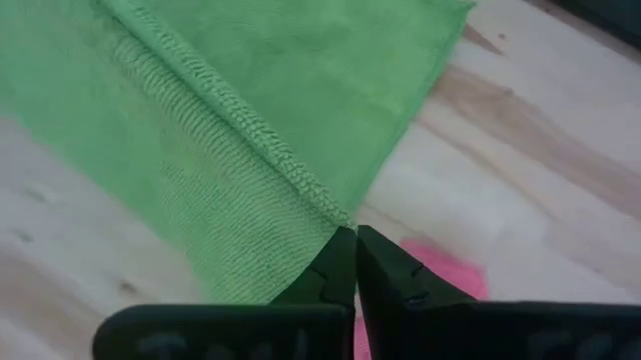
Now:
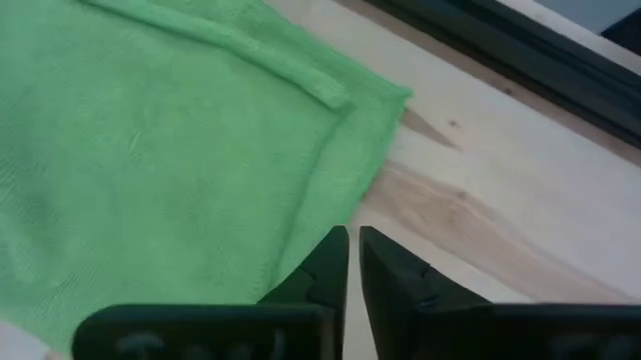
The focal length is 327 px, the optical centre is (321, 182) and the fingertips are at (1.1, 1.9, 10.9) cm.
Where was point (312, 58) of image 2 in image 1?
out of view
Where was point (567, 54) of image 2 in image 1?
out of view
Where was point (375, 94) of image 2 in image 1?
[443, 8]
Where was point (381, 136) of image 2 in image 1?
[444, 43]
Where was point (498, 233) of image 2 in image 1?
[537, 124]
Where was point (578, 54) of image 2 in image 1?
out of view
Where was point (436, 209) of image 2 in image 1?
[486, 103]
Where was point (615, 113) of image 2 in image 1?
out of view
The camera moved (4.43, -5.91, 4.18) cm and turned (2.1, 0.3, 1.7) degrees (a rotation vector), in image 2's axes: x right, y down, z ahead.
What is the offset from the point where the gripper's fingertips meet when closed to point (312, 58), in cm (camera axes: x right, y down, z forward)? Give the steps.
Match in image 1: out of view, so can't triangulate
Depth: about 17.3 cm
Right of the camera = (x - centre x) * depth / focal length = (312 - 321) * 17.3 / 327 = -0.5 cm
Down from the camera = (y - centre y) * depth / focal length = (58 - 182) * 17.3 / 327 = -6.6 cm
Offset = (right, down, depth) - fingertips = (-0.5, -6.6, 17.3) - (1.1, 1.9, 10.9) = (-1.6, -8.5, 6.4) cm
If I closed now, would that point be between the fingertips? no
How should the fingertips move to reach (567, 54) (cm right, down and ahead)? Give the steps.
Match in image 1: out of view, so can't triangulate
Depth: about 15.5 cm
Right of the camera: about 11.8 cm
Down from the camera: about -6.2 cm
Offset = (right, down, depth) - fingertips = (11.8, -6.2, 15.5) - (1.1, 1.9, 10.9) = (10.7, -8.1, 4.6) cm
If I closed now, would that point be between the fingertips? no
